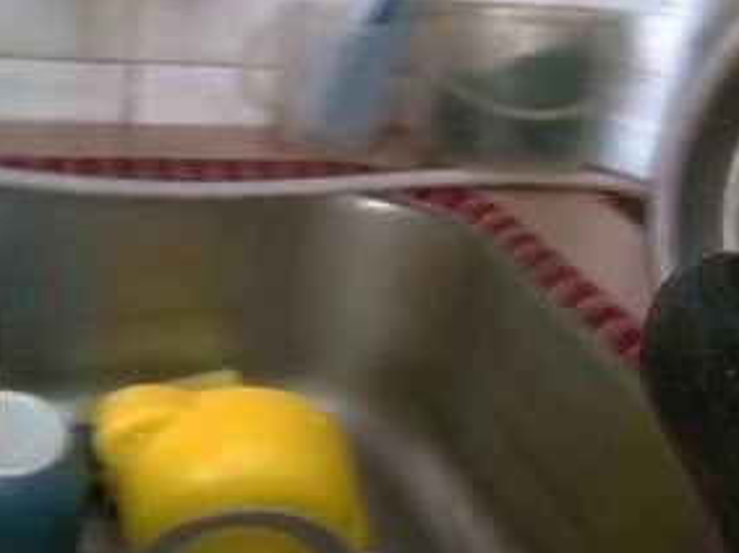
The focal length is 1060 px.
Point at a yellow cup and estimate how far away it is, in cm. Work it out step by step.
Location: (233, 483)
Edges: (116, 498), (359, 498)
Apparent span = 359 - 116 = 243 px
Real span ≈ 10.5 cm
Depth = focal length * real span / apparent span = 1060 * 10.5 / 243 = 45.8 cm
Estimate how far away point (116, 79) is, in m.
0.61
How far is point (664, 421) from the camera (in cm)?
10.1
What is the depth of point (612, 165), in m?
0.62
